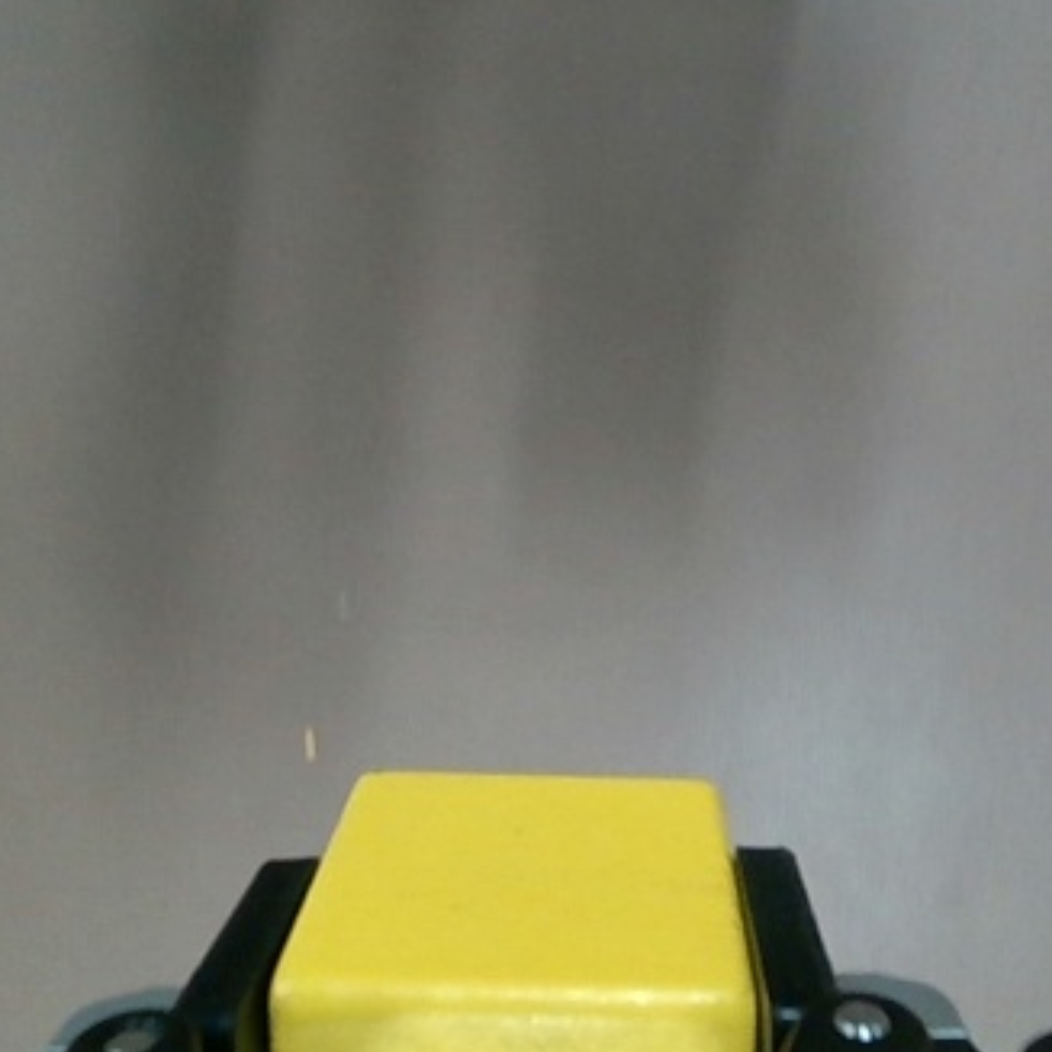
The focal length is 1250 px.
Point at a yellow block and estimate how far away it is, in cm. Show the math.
Location: (513, 982)
Edge pixels: (271, 1000), (757, 1000)
Span in pixels = 757 - 271 = 486 px
True span ≈ 4.8 cm
Depth = focal length × true span / span in pixels = 1250 × 4.8 / 486 = 12.3 cm
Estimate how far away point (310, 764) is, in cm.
38.6
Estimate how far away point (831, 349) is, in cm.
36.4
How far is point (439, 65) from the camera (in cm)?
37.7
